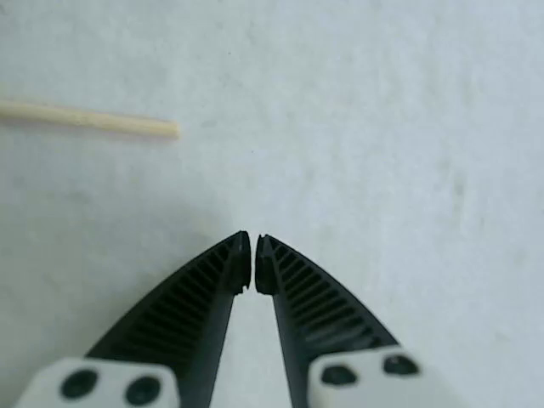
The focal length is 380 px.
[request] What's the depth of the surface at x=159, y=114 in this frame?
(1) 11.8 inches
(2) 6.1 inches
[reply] (2) 6.1 inches
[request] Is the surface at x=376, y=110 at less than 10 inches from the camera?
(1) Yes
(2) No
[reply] (1) Yes
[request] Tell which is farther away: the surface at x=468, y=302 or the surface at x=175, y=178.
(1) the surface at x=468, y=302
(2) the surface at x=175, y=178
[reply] (1) the surface at x=468, y=302
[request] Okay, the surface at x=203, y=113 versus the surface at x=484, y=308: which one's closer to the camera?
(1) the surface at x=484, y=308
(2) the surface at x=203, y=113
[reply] (2) the surface at x=203, y=113
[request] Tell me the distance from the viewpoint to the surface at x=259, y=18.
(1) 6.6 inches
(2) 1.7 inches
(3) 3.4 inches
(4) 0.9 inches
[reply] (1) 6.6 inches
